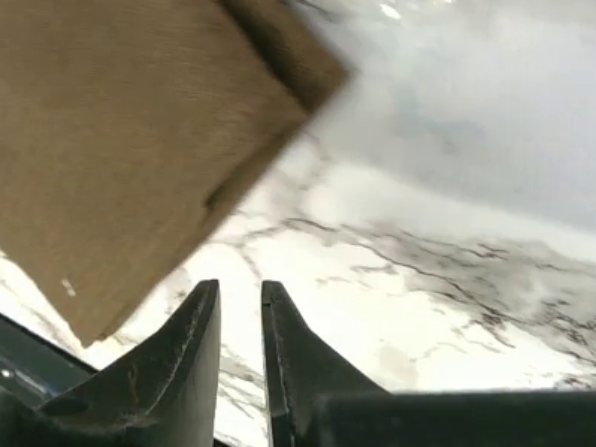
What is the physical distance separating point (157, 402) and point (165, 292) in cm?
20.2

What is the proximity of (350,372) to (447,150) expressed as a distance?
8.2 cm

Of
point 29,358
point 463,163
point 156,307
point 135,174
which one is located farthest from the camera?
point 29,358

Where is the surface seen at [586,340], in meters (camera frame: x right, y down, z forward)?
(0.081, 0.033, 0.170)

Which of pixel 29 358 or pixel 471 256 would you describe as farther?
pixel 29 358

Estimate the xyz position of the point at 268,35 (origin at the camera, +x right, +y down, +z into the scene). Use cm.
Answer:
(-0.8, -4.9, 15.3)

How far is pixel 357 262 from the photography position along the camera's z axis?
196mm

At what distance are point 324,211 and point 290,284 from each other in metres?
0.043

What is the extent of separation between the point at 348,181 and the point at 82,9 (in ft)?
0.327

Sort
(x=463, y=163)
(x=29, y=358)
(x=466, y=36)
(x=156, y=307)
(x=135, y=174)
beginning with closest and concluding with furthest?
(x=466, y=36) → (x=463, y=163) → (x=135, y=174) → (x=156, y=307) → (x=29, y=358)

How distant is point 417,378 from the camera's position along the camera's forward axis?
0.219 metres

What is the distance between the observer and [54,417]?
0.226 feet

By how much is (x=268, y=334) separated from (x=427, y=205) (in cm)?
7.7

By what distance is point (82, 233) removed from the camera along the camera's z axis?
0.881 feet

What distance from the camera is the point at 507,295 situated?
17.4 cm

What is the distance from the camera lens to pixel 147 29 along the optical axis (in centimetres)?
16.6

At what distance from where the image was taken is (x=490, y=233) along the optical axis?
163 mm

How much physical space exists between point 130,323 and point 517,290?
21.0 centimetres

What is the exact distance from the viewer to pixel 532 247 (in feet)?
0.524

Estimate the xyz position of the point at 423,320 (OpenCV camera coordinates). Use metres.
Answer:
(0.041, 0.032, 0.198)

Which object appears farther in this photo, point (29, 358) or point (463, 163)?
point (29, 358)

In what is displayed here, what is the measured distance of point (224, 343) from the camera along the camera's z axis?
0.273 meters
